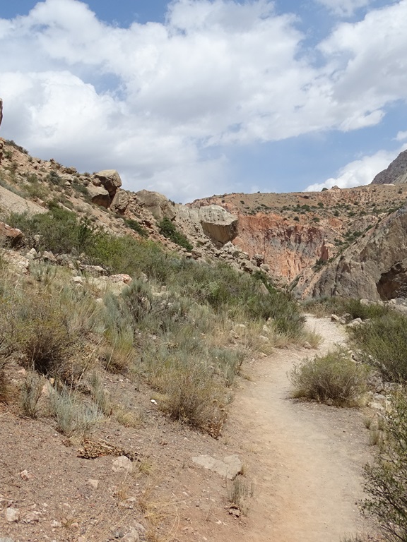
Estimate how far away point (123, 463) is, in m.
3.42
